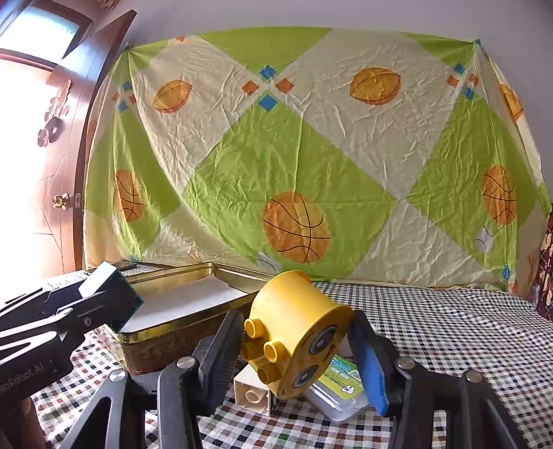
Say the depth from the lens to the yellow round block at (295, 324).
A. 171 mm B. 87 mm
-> B.
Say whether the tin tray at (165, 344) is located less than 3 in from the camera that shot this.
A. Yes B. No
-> B.
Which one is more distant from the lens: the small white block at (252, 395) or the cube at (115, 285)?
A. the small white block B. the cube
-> A.
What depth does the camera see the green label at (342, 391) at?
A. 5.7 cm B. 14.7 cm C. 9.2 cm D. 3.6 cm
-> B.
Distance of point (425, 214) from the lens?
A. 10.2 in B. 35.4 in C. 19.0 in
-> C.
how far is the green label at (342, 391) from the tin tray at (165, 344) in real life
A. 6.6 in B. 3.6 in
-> A.
